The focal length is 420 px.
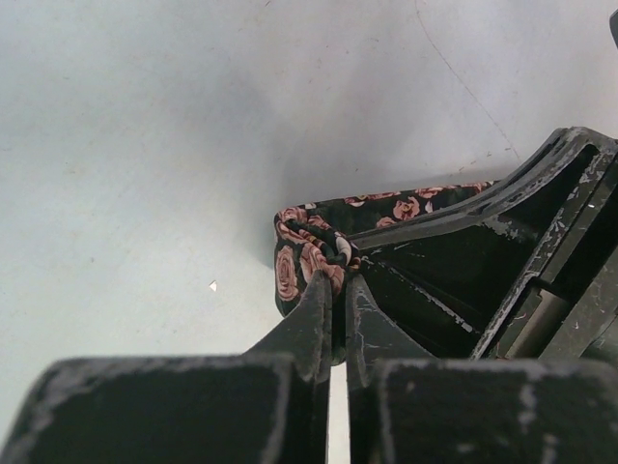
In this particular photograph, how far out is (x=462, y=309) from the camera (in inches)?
5.82

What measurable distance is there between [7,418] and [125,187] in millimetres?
100

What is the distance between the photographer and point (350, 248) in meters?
0.155

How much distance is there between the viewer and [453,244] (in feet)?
0.480

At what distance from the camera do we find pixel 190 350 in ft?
0.658

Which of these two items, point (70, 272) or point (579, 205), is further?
point (70, 272)

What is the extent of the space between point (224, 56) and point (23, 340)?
0.455 ft

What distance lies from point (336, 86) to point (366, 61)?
0.075 ft

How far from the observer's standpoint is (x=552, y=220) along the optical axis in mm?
122

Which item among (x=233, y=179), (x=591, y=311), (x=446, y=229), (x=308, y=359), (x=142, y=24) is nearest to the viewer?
(x=308, y=359)

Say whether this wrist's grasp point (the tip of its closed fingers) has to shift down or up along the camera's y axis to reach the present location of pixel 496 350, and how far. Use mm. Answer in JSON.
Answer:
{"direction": "down", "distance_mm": 22}

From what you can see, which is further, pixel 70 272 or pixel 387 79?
pixel 387 79

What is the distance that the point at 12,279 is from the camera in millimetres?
164

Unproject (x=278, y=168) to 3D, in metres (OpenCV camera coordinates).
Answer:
(-0.014, -0.030, 0.202)

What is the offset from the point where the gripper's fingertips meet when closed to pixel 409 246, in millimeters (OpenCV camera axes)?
(26, -13, 4)

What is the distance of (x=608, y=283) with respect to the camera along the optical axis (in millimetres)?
114

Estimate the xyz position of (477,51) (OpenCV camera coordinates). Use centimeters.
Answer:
(10.4, -11.1, 24.6)

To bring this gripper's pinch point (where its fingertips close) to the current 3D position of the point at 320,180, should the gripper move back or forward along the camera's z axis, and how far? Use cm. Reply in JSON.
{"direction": "forward", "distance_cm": 6.5}

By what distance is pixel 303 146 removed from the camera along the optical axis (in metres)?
0.206

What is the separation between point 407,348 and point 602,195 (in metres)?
0.081

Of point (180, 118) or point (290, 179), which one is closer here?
point (180, 118)

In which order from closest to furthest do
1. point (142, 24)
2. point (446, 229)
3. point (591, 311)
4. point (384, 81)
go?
point (591, 311) → point (446, 229) → point (142, 24) → point (384, 81)

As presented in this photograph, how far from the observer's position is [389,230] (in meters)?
0.163

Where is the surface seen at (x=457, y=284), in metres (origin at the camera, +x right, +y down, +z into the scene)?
(0.055, 0.020, 0.149)

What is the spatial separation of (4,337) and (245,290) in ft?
0.307

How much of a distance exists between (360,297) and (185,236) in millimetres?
104

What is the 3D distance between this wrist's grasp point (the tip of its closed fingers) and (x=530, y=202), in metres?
0.069
